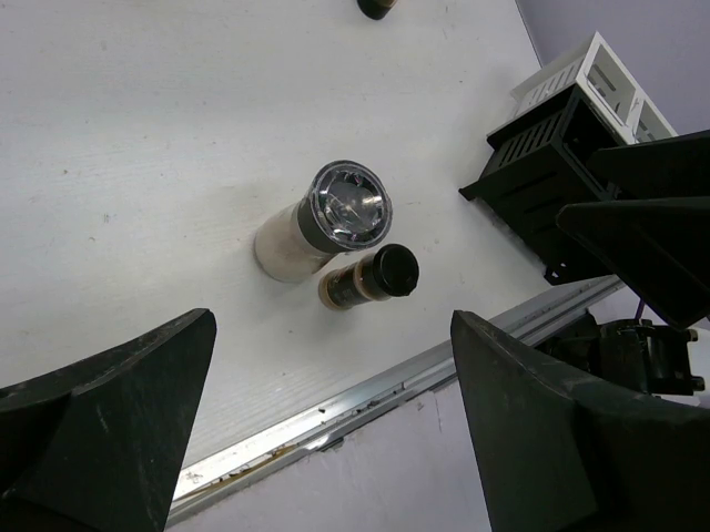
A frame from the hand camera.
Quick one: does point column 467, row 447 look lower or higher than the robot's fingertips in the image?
lower

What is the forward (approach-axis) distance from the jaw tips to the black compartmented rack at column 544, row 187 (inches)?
11.0in

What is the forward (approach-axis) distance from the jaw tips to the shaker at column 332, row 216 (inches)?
4.9in

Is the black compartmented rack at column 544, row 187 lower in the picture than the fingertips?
no

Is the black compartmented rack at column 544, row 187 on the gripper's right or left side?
right

